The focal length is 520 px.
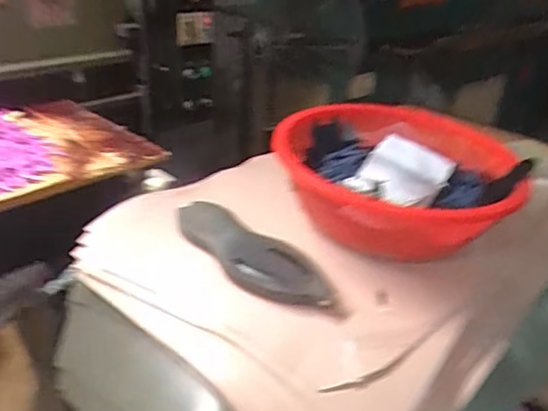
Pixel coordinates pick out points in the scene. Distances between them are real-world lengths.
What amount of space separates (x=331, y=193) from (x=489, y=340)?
0.301 meters

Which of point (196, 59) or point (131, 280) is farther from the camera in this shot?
point (196, 59)

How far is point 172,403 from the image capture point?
712 millimetres

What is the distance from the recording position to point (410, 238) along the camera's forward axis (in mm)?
743

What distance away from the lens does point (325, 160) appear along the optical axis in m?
0.988

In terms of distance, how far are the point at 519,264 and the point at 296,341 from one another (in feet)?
1.630

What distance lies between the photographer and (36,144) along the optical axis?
1.105 m

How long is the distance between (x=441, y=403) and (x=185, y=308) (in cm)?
36.2

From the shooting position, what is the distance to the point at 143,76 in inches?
54.99

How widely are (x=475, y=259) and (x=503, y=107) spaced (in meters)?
1.998

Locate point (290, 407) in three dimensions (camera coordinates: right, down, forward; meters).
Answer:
(0.020, 0.246, 0.639)

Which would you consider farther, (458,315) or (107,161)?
(107,161)

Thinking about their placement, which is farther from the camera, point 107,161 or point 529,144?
point 529,144

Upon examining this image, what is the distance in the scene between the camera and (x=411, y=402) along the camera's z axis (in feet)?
2.130

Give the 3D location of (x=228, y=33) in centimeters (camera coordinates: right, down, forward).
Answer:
(-13.5, -50.9, 154.8)

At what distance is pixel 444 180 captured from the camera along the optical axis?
802mm

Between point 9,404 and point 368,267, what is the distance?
2.777 feet

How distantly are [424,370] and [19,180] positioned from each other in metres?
0.762

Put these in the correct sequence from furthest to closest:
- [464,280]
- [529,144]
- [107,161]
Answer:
1. [529,144]
2. [107,161]
3. [464,280]

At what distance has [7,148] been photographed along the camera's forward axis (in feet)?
3.465

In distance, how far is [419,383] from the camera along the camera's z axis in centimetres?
66.5

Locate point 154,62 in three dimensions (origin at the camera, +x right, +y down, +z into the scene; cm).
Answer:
(-32.8, -39.3, 142.7)

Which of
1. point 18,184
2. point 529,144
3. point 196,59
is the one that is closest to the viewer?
point 18,184
